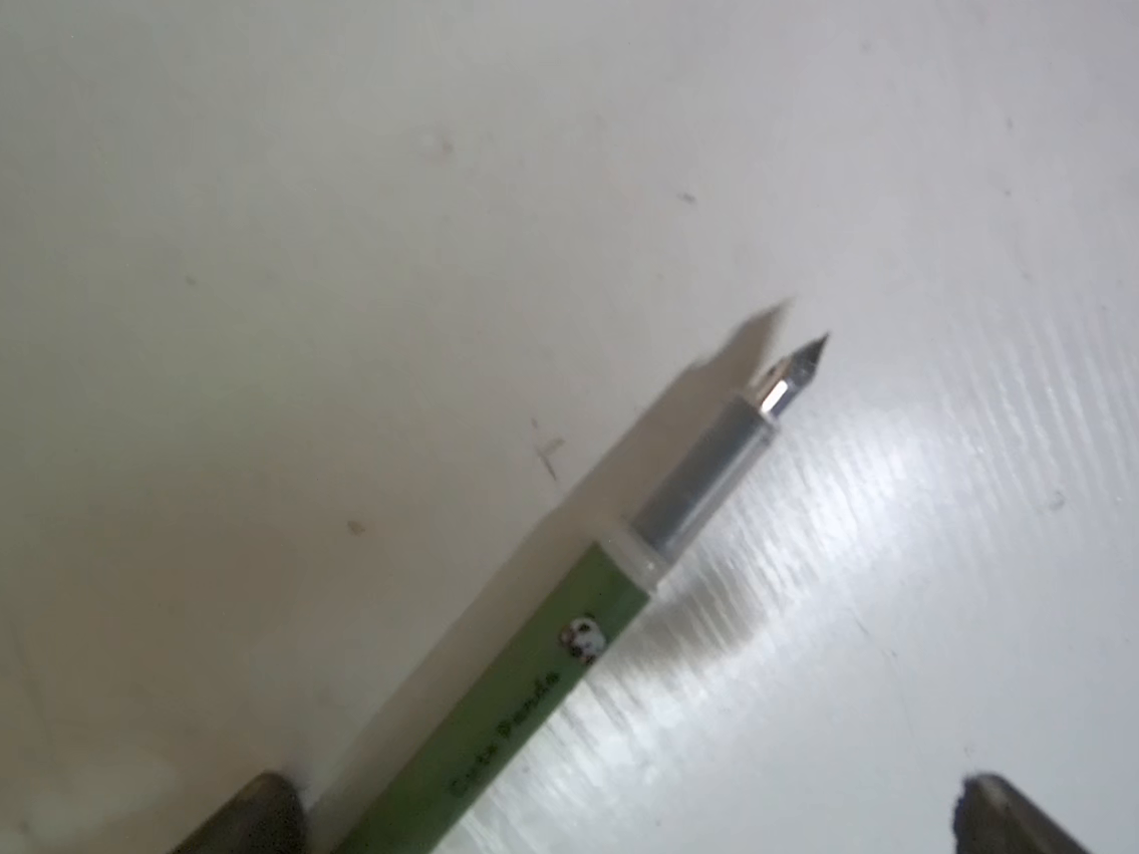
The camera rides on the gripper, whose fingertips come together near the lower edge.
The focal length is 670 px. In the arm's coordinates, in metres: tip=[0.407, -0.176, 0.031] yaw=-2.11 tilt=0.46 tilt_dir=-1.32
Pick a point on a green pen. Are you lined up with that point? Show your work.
Green pen: pixel (590, 605)
Spot straight below the gripper: (589, 743)
Gap right in the picture ≈ -0.003 m
Gap up in the picture ≈ 0.026 m
Picture right, in the arm's axes = (cos(yaw), sin(yaw)) = (cos(-2.11), sin(-2.11)) = (-0.513, -0.858)
Picture up, in the arm's axes = (-sin(yaw), cos(yaw)) = (0.858, -0.513)
Move = gap right * picture right + gap up * picture up = -0.003 * (-0.513, -0.858) + 0.026 * (0.858, -0.513) = (0.024, -0.011) m
Target = tip + move = (0.407, -0.176) + (0.024, -0.011) = (0.431, -0.187) m
Distance to move = sqrt(0.024^2 + (-0.011)^2) = 0.026 m
Lined up (within 0.02 m)? 0.026 >= 0.02, so no
